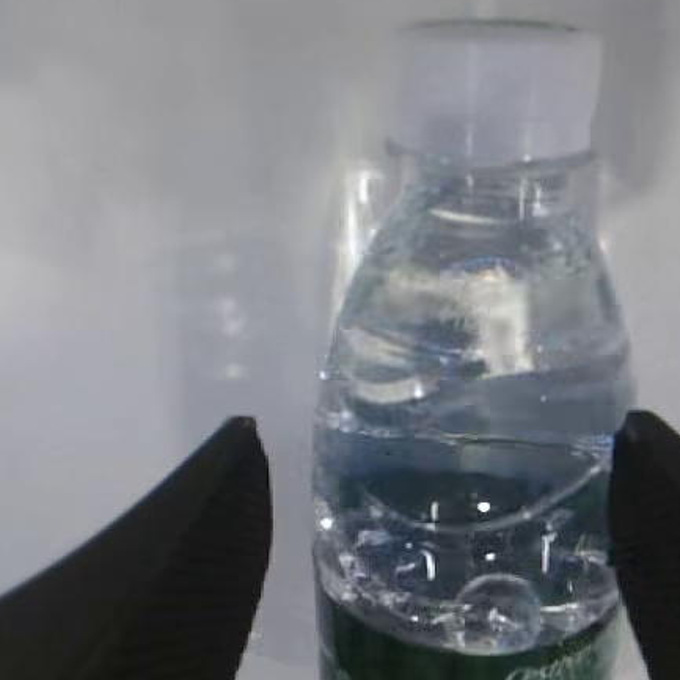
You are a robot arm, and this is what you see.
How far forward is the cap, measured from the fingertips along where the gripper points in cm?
4.3 centimetres
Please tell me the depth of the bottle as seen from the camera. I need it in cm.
12.3 centimetres
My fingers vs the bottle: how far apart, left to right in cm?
right: 0.5 centimetres
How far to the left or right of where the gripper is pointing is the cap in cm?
right: 1.2 centimetres
